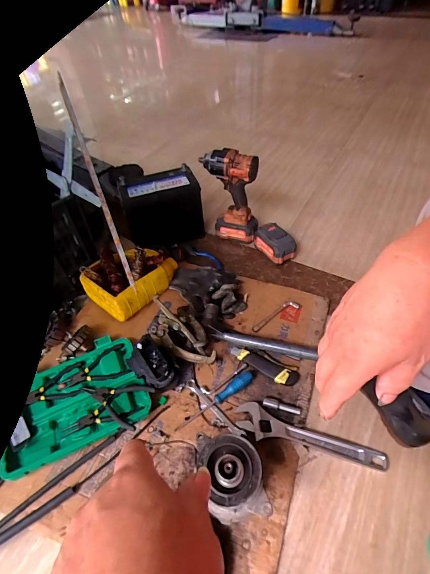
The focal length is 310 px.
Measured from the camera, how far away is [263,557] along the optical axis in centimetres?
51.5

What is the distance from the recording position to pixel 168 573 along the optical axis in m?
0.12

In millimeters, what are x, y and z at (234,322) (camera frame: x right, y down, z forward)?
(52, 93, 824)

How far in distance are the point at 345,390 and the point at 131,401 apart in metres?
0.55

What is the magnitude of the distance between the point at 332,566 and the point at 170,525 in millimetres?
552

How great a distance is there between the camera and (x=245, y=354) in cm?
74.7

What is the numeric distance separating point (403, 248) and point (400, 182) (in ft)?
4.23

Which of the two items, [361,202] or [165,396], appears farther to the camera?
[361,202]

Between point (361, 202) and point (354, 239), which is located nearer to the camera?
point (354, 239)

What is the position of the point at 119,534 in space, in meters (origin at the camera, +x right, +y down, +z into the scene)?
(-0.040, 0.104, 0.132)

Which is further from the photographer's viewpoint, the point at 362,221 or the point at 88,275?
the point at 362,221

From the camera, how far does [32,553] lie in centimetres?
54.6

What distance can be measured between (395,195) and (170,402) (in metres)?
1.17

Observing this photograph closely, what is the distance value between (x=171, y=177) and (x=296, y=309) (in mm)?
542

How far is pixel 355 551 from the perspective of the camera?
52.1 centimetres

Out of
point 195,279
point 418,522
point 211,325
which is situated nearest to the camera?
point 418,522

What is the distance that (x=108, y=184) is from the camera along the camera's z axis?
1201 mm

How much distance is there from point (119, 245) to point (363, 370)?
1.888 feet

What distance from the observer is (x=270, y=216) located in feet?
3.88

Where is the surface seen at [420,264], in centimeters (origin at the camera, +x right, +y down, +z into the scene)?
(15.4, -1.7, 23.5)

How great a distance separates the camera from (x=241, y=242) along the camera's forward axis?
104.4 cm

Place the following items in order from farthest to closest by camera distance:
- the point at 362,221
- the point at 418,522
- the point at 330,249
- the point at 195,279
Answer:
the point at 362,221 → the point at 330,249 → the point at 195,279 → the point at 418,522

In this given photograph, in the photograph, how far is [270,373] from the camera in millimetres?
708
